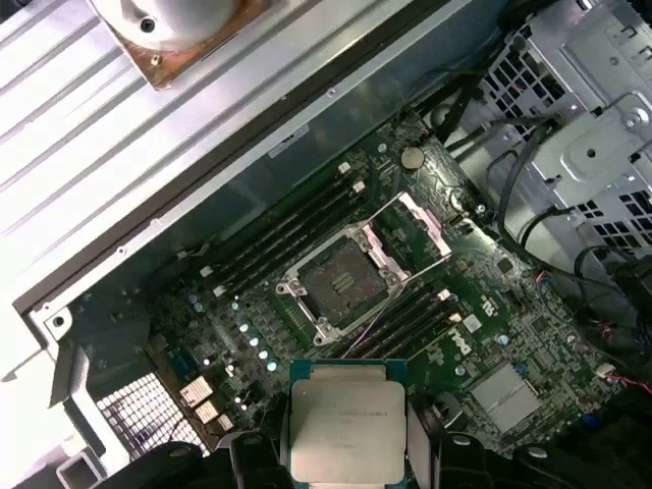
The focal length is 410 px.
Operator: Calculate the distance from the green motherboard located at column 489, row 336 to the open cpu socket located at column 336, row 285.
Robot: approx 13.9 centimeters
Operator: Tell me which of pixel column 311, row 457 and pixel column 237, row 261 is more distant from the lens.
Robot: Pixel column 237, row 261 is further away.
Operator: What distance is pixel column 47, row 347 from the camera at?
Robot: Pixel column 47, row 347 sits about 21.2 centimeters away.
Operator: What's the depth to the green motherboard located at column 489, row 336?
Robot: 34.7 centimeters or so.
Operator: What is the distance between pixel column 364, row 82 and pixel column 499, row 304, measured point to point?
Robot: Somewhere around 23.1 centimeters.
Operator: Are the camera and the open cpu socket located at column 336, row 285 separated by more than 55 centimeters?
Robot: No
Operator: camera to pixel column 364, row 82 distance pls
Robot: Maybe 21.4 centimeters.
